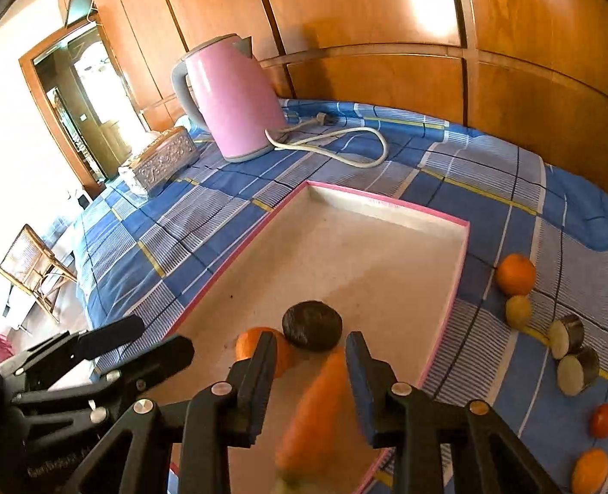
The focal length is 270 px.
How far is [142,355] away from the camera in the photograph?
0.097m

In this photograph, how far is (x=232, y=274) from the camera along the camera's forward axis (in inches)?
9.59

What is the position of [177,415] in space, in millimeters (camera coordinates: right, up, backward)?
(-40, -51, -63)

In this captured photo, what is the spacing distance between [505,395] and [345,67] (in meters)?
0.535

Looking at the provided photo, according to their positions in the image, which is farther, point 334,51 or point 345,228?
point 334,51

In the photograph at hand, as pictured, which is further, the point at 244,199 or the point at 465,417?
the point at 244,199

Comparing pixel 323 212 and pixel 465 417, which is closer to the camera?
pixel 465 417

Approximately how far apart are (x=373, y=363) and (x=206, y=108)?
0.475 metres

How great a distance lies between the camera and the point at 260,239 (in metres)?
0.263

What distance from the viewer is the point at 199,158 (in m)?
0.569

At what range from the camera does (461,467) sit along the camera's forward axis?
1.71 inches

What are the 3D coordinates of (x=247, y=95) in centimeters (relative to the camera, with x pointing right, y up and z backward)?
(-9.7, 25.9, -39.0)

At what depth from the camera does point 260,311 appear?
8.88 inches

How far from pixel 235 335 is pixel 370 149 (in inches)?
12.48

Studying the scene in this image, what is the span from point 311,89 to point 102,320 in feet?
1.860

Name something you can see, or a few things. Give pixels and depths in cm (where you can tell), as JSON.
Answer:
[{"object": "small red fruit", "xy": [602, 419]}, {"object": "orange fruit", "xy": [590, 471]}, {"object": "yellowish fruit", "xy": [517, 311], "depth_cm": 15.1}, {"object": "pink-rimmed tray", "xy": [385, 202], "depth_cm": 25.4}, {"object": "pink kettle", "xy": [234, 101], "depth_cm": 39.0}, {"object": "dark brown fruit", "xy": [311, 320], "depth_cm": 17.9}]

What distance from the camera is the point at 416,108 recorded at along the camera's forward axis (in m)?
0.390

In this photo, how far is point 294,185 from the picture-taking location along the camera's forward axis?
0.359m
